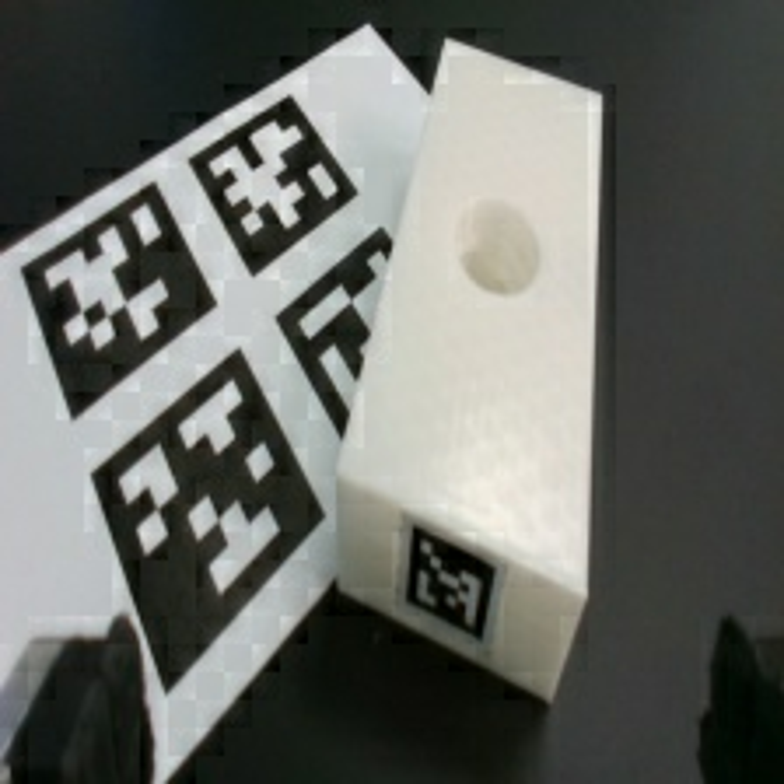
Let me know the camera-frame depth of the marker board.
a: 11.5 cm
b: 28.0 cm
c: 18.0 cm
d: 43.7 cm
c: 18.0 cm
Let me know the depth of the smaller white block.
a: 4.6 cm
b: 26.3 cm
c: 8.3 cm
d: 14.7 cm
d: 14.7 cm
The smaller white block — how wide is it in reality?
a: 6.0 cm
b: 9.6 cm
a: 6.0 cm
